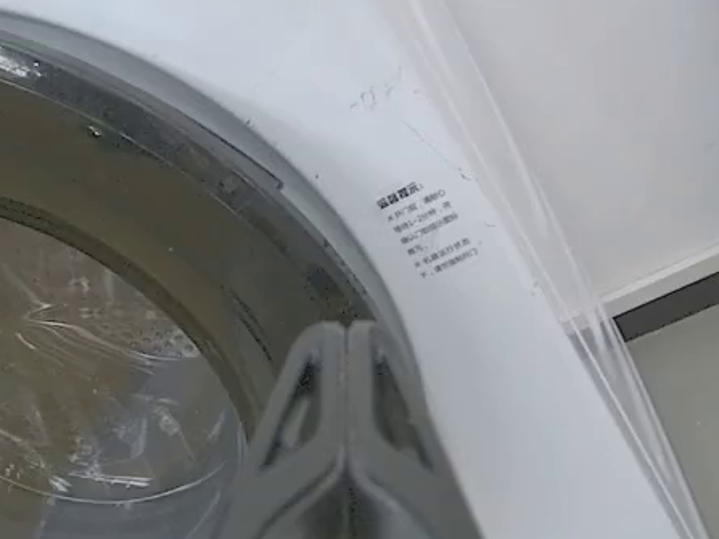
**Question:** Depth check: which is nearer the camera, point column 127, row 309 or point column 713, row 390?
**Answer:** Point column 127, row 309

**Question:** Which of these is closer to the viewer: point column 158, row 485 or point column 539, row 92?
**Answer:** Point column 158, row 485

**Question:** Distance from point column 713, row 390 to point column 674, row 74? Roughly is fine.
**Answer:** Around 33 centimetres

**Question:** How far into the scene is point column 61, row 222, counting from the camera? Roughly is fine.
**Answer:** Around 35 centimetres

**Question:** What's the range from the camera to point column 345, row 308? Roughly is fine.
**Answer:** Around 33 centimetres

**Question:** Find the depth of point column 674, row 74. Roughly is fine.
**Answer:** Around 82 centimetres

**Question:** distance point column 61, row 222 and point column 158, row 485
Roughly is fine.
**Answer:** Around 22 centimetres

